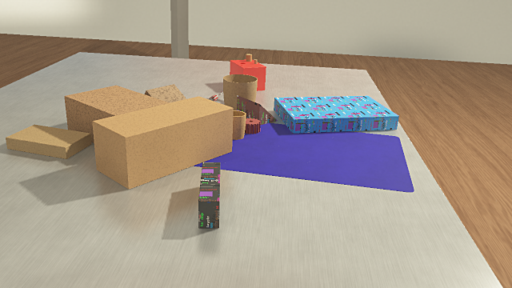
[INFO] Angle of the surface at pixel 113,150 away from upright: 0 degrees
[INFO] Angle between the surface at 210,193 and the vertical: 90 degrees
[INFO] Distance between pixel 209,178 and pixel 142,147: 11.8 centimetres
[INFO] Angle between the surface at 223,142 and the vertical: 0 degrees
